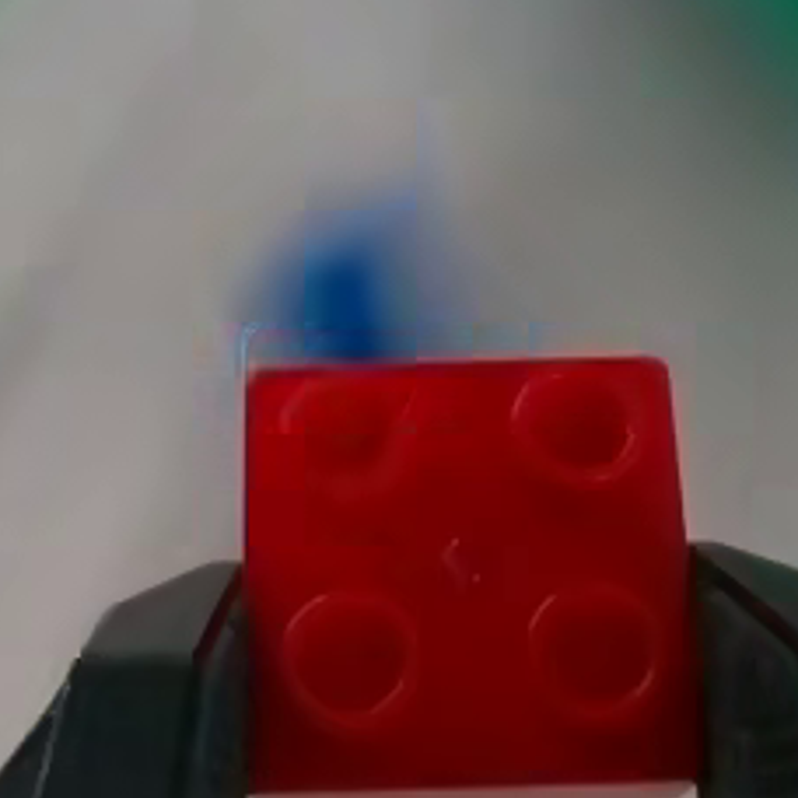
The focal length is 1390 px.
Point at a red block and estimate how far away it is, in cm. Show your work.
Pixel: (460, 579)
Edges: (246, 581), (687, 572)
Apparent size = √((687 − 246)² + (581 − 572)²) = 441 px
True size ≈ 2.9 cm
Depth = focal length × true size / apparent size = 1390 × 2.9 / 441 = 9.1 cm
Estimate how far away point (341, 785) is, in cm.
8.9
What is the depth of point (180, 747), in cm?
7.0
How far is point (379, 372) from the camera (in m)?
0.099
